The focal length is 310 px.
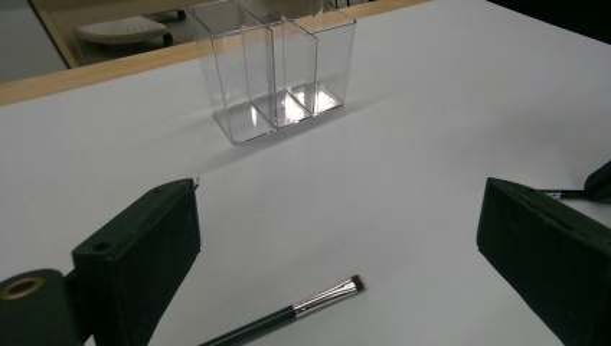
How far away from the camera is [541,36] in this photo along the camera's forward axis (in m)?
0.46

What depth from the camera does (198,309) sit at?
0.18 m

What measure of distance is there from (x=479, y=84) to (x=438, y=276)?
26.5 centimetres

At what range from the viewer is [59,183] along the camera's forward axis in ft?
0.81

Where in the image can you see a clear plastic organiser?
(278,68)

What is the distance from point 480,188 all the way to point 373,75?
0.611 ft

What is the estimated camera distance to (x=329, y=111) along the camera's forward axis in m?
0.32

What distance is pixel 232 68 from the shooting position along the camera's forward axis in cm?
23.1

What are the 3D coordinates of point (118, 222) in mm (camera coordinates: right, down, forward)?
(-41, 11, 69)

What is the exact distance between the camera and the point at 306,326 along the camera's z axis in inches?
7.05

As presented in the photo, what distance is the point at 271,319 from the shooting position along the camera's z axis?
179 mm

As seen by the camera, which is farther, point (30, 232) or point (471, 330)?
point (30, 232)

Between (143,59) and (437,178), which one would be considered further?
(143,59)

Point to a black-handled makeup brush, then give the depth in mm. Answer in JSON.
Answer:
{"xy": [288, 315], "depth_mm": 182}

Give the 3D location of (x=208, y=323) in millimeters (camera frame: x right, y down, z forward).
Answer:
(-56, 86, 179)

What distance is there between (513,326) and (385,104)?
0.23 metres

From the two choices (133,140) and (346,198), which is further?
(133,140)

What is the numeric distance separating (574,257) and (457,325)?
0.464ft

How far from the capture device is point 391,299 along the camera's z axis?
0.627 ft
